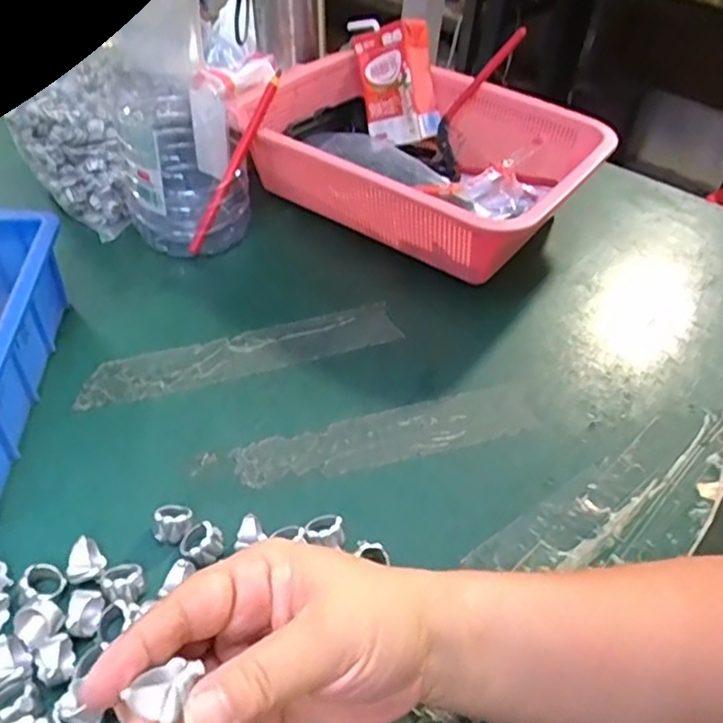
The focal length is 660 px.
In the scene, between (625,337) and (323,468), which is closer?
(323,468)

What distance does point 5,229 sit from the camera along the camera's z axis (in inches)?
18.30

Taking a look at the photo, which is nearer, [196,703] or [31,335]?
[196,703]

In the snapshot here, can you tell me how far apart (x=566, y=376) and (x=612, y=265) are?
145mm

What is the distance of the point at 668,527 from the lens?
39.3cm

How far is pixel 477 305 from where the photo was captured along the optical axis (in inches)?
20.46

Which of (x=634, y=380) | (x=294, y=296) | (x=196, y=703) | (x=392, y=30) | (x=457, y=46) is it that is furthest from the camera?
(x=457, y=46)

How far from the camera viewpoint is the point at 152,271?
54.5 centimetres

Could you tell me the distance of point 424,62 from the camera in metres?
0.62

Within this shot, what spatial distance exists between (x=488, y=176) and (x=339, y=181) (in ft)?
0.44

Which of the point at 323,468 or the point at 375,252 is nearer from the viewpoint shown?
the point at 323,468

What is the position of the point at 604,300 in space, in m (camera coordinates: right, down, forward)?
(0.197, -0.050, 0.536)

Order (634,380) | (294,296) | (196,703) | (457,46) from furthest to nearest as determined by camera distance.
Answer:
1. (457,46)
2. (294,296)
3. (634,380)
4. (196,703)

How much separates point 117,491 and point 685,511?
342 millimetres

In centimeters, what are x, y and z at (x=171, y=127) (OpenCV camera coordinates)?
(-16.4, -20.1, 57.0)

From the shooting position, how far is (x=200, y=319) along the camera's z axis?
1.682 ft

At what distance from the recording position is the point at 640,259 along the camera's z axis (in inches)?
22.44

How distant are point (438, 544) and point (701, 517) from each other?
0.16m

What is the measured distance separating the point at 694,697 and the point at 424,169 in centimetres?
45.7

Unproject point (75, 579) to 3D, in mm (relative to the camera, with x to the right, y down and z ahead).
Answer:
(-149, 114, 344)

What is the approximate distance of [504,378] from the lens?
47.3cm

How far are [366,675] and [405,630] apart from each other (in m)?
0.02

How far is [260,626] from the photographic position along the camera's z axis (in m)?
0.25
